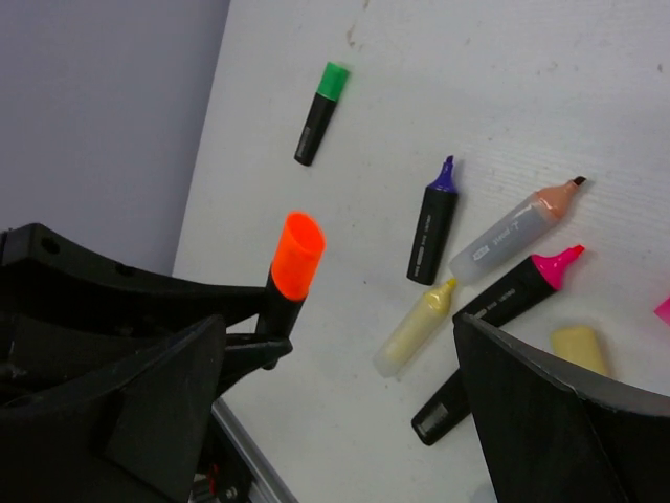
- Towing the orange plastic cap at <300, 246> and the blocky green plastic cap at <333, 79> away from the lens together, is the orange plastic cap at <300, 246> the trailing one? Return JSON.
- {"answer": "yes"}
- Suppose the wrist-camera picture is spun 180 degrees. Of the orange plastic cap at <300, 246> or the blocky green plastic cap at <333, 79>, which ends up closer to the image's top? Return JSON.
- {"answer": "the orange plastic cap"}
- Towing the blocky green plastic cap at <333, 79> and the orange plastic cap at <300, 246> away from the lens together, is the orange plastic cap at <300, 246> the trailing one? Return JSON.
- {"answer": "yes"}
